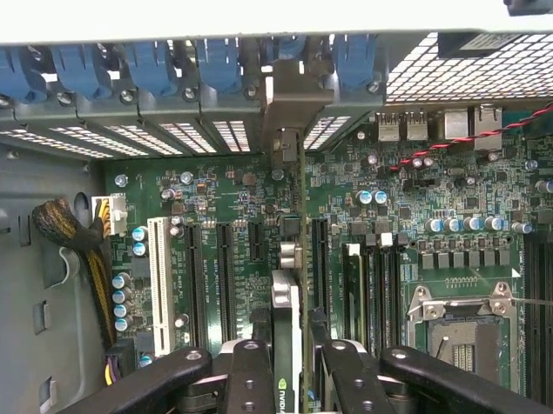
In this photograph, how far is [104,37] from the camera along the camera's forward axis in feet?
0.233

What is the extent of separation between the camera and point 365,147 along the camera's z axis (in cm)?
22.3

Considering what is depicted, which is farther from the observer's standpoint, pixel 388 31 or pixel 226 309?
pixel 226 309

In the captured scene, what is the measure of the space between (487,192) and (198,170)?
19.2 cm

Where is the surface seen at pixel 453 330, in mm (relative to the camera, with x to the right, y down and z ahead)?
(118, 82, 227)

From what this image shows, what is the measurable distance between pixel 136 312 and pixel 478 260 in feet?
0.742

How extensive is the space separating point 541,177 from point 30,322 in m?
0.310

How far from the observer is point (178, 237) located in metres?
0.218

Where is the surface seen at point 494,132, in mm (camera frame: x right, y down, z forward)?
(108, -37, 170)

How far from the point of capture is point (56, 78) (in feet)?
0.355

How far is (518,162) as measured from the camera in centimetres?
22.9

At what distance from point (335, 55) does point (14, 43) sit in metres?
0.080

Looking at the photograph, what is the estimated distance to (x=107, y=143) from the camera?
0.160 metres

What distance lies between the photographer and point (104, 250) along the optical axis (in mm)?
208

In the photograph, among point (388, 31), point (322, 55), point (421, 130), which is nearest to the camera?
point (388, 31)

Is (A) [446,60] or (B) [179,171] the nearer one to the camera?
(A) [446,60]

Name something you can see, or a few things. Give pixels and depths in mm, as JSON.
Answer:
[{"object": "green motherboard", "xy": [233, 217], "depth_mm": 222}, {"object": "gpu", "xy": [286, 347], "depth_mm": 140}]

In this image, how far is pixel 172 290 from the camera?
22.0 cm
